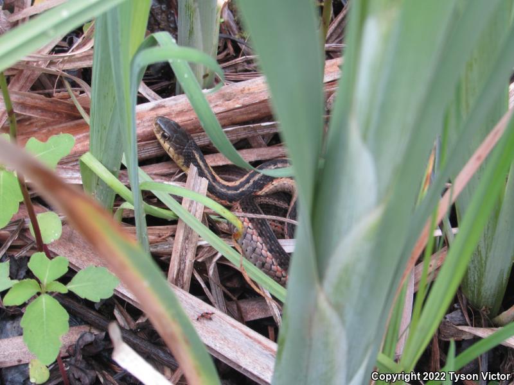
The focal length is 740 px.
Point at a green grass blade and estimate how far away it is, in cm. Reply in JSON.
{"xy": [186, 218], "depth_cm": 40.4}
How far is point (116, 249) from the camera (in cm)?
25.6
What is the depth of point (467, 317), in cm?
43.6
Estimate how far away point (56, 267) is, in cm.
37.1
